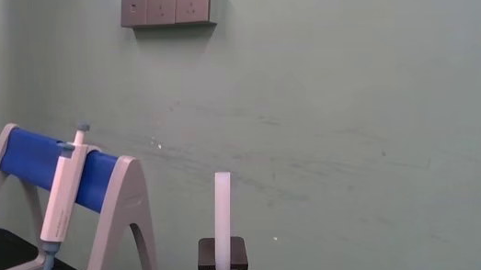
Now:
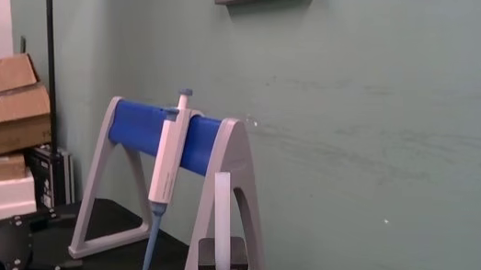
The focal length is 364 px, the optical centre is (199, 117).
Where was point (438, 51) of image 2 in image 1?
[316, 89]
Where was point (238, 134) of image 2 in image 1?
[133, 172]
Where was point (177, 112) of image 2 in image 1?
[72, 148]
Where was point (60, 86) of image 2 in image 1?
out of view
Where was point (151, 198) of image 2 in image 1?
[43, 238]
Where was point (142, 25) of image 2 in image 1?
[44, 39]
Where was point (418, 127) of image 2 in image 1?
[301, 154]
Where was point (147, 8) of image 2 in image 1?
[51, 23]
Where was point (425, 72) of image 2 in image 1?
[306, 106]
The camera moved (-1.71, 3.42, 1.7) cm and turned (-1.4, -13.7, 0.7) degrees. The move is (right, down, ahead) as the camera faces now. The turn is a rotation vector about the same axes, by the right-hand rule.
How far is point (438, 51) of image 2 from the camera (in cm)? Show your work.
In image 1: (316, 89)
Lens distortion: small
Without the rotation = (316, 89) rotated by (1.4, 13.7, -0.7) degrees = (422, 74)
Shift in y = 74 - 51 = 23 px
Pixels from centre = 74 - 117 = -43 px
Depth = (focal length * move down - pixels from centre * move ahead) / shift = (364 * 3.42 - (-43) * 1.7) / 23 = (1244.88 - (-73.1)) / 23 = 1317.98 / 23 = 57.3 cm
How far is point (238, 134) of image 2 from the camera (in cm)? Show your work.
In image 1: (133, 172)
Lens distortion: small
Without the rotation = (133, 172) rotated by (1.4, 13.7, -0.7) degrees = (221, 162)
Shift in y = 162 - 134 = 28 px
Pixels from centre = 162 - 117 = 45 px
Depth = (focal length * move down - pixels from centre * move ahead) / shift = (364 * 3.42 - 45 * 1.7) / 28 = (1244.88 - 76.5) / 28 = 1168.38 / 28 = 41.7 cm
